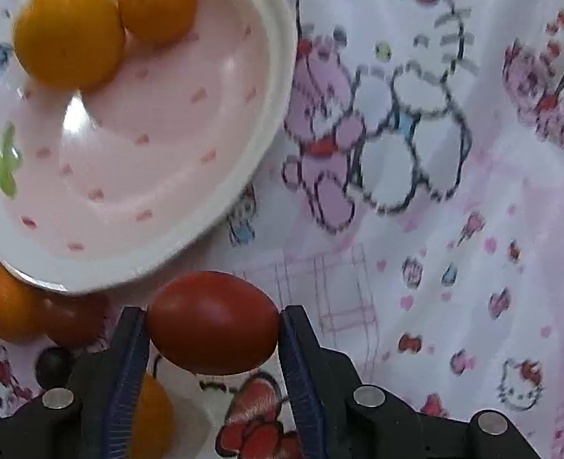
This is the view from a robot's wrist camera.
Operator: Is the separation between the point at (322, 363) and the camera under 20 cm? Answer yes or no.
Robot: yes
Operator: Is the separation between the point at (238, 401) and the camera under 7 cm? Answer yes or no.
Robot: no
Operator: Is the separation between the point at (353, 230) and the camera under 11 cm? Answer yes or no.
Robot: no
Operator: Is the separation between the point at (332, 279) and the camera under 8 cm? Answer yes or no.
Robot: no
